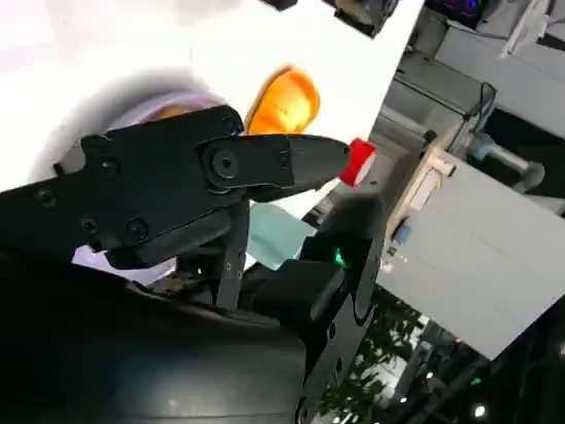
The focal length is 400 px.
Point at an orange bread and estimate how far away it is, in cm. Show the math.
Position in the image: (285, 99)
Edges: (259, 94), (311, 120)
Size in pixels = √((311 − 259)² + (120 − 94)²) = 58 px
Actual size ≈ 6.3 cm
Distance = focal length × actual size ÷ size in pixels = 400 × 6.3 ÷ 58 = 43.4 cm
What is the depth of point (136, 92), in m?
0.278
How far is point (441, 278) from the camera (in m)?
2.297
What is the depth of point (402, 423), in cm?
483.0
